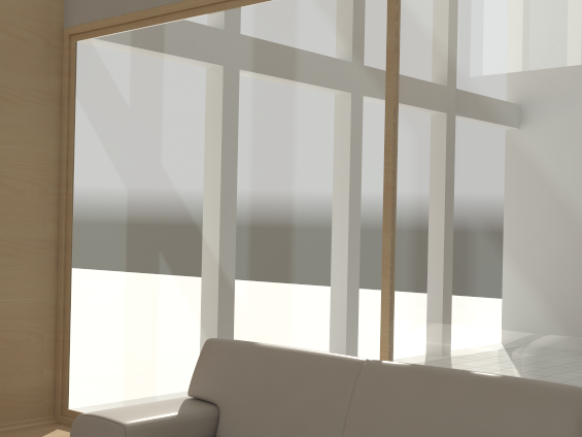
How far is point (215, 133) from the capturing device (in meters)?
5.27

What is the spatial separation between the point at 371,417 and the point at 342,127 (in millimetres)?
1747

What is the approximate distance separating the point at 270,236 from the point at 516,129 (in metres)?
1.50

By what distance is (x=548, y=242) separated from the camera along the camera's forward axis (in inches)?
156

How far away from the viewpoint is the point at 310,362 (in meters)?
3.72

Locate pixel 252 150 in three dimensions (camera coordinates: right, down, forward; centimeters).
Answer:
(-21, -38, 508)

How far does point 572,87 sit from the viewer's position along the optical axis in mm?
3922

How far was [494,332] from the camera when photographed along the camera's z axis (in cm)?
411

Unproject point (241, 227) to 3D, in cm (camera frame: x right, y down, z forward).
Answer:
(-28, 5, 512)

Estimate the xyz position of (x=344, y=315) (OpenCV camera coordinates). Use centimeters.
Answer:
(27, 49, 466)

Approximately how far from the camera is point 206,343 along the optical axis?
413 centimetres

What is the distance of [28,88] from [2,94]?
207mm

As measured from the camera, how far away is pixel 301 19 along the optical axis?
489cm

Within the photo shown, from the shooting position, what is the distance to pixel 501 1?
413cm

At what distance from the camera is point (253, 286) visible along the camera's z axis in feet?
16.6

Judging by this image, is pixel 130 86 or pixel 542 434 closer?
pixel 542 434

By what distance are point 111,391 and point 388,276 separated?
2.26m

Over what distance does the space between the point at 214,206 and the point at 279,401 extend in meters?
1.78

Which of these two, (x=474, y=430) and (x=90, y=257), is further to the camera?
(x=90, y=257)

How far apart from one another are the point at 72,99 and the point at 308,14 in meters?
2.05

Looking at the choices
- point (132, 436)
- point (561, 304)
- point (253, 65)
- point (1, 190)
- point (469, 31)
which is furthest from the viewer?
point (1, 190)

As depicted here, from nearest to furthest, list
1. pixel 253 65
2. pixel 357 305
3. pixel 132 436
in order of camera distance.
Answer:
pixel 132 436
pixel 357 305
pixel 253 65

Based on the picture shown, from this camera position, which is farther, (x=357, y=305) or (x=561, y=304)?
(x=357, y=305)
